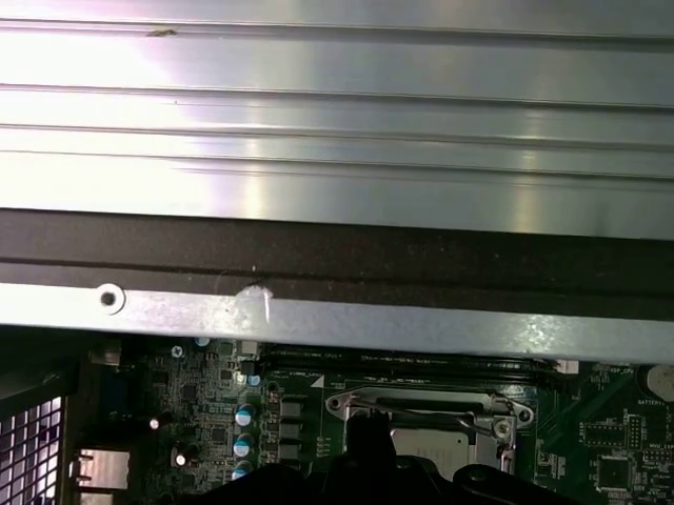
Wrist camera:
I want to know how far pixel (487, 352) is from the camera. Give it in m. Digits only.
0.063
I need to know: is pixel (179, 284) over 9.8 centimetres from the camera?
no
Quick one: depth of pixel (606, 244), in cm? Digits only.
6.2
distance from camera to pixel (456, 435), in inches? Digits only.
7.8
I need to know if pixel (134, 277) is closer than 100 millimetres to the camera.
yes
